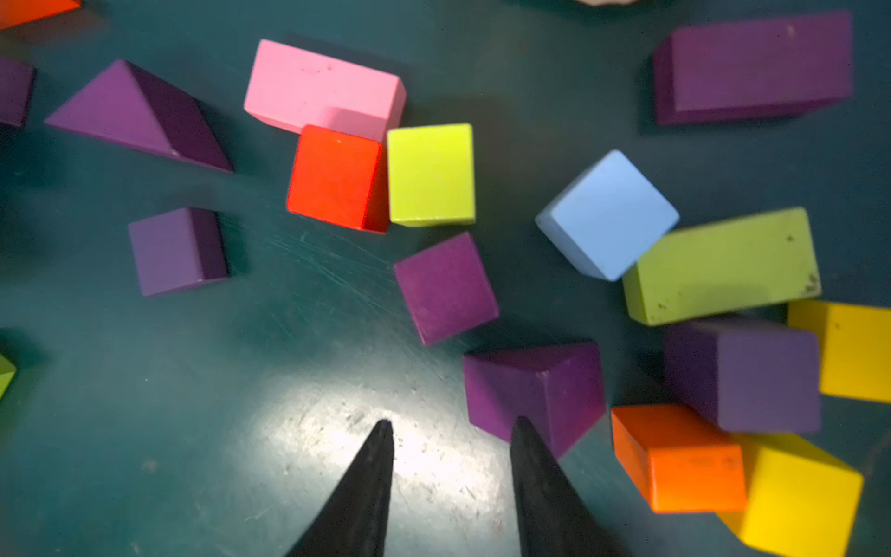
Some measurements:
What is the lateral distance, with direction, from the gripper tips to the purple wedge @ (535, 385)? 3.0 cm to the right
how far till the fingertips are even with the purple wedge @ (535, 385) about 1.5 cm
